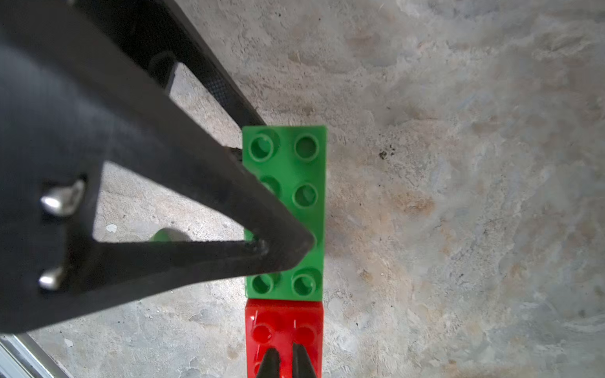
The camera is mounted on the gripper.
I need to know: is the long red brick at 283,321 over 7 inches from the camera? No
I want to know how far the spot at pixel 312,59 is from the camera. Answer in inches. 7.6 inches
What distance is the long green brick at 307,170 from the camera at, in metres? 0.099 metres
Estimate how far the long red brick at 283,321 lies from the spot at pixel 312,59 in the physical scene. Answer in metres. 0.161 metres
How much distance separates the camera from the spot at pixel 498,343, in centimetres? 20.6 centimetres
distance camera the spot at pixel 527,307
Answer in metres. 0.204 metres
